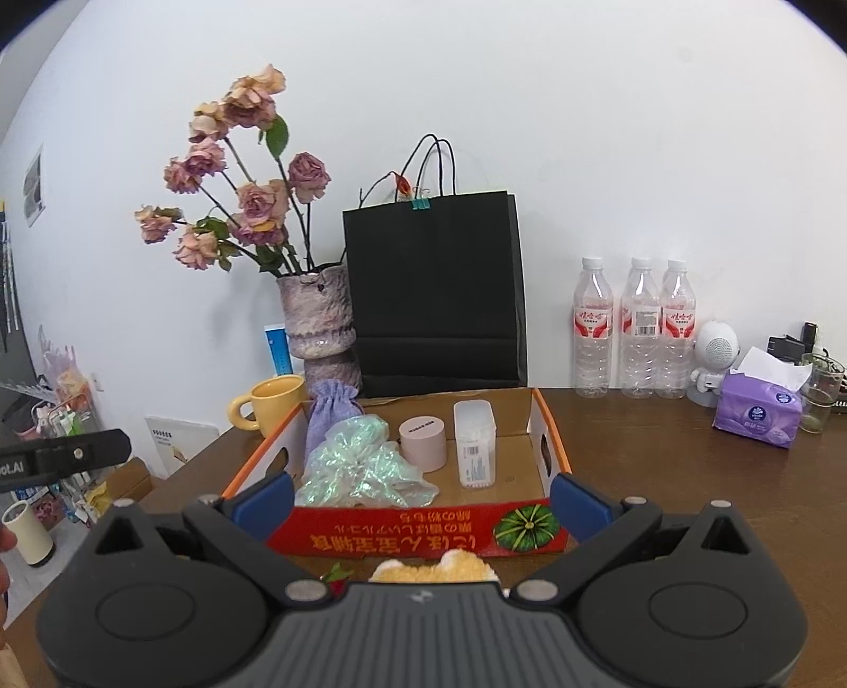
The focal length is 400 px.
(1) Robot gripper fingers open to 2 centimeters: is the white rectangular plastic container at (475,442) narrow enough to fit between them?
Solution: No
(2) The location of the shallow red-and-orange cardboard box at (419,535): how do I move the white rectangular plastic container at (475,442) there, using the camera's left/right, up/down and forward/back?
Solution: 5.8 centimeters left, 7.0 centimeters down and 8.2 centimeters back
